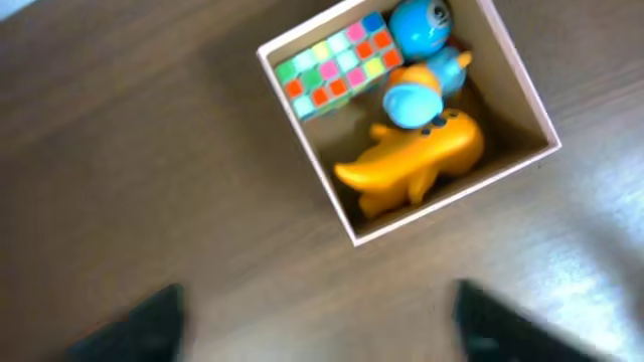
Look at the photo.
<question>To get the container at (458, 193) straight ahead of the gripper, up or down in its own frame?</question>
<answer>down</answer>
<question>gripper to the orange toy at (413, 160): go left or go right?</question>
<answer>right</answer>
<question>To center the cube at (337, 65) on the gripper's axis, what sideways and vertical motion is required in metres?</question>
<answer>right: 0.015, up: 0.034</answer>
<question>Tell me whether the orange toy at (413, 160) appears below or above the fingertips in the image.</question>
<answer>Above.</answer>
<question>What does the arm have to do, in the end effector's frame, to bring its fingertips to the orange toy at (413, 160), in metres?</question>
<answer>right: 0.086, down: 0.045, forward: 0.215</answer>
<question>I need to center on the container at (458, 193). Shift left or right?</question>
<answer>right</answer>
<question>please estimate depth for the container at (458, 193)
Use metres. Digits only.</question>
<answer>0.269</answer>
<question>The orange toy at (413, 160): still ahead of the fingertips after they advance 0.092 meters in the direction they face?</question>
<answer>Yes.</answer>
